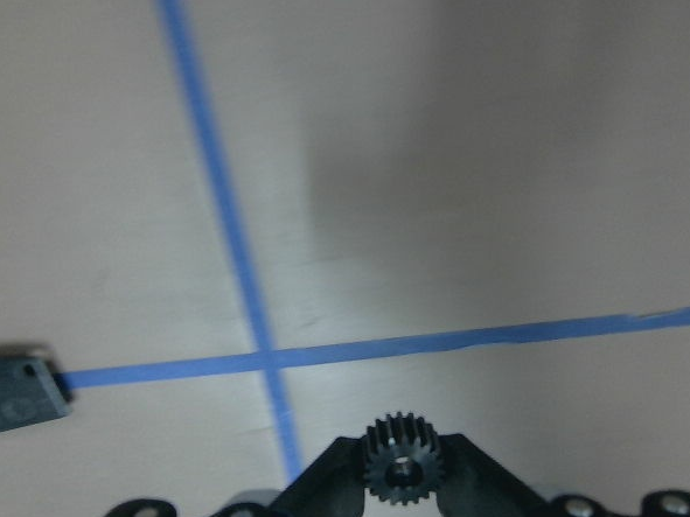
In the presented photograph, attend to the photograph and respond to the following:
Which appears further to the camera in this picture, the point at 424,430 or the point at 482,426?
the point at 482,426

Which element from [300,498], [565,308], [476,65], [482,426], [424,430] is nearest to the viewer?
[300,498]

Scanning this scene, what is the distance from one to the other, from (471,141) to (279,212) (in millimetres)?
90

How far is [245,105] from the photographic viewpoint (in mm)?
231

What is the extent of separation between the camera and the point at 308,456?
0.952 feet

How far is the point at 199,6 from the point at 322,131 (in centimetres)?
6.9

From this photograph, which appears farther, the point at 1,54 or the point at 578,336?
the point at 578,336

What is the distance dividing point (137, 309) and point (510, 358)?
185mm

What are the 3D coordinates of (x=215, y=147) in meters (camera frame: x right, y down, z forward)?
(-0.056, -0.048, 0.238)

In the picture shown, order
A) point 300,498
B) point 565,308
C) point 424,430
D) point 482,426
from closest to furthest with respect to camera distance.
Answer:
point 300,498
point 424,430
point 565,308
point 482,426

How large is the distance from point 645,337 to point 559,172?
0.316ft

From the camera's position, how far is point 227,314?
0.264 m

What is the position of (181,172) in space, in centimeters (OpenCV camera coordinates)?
(-7.2, -3.8, 24.2)

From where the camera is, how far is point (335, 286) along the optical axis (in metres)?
0.257

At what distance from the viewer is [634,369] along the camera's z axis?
267 mm

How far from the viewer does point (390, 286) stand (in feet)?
0.841

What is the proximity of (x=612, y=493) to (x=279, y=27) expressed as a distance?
0.291 m

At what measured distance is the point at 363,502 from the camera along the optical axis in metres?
0.111

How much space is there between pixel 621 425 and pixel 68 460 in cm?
29.5

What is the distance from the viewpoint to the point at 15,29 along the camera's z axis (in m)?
0.224

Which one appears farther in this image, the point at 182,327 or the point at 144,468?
the point at 144,468

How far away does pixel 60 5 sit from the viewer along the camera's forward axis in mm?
221

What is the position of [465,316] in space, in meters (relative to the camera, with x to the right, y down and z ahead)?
(0.058, 0.028, 0.260)
